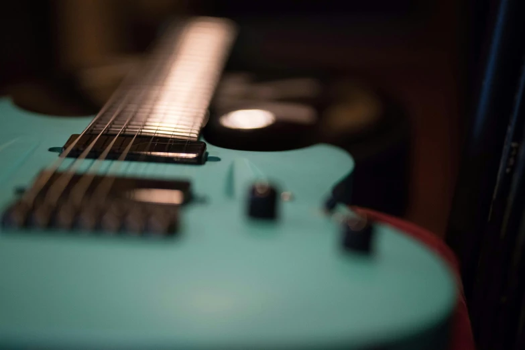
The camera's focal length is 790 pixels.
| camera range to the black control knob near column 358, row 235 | 0.41 m. |
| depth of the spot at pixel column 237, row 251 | 0.41 m. |
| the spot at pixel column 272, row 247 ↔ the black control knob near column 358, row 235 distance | 0.05 m. |
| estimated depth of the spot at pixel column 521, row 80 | 0.53 m. |
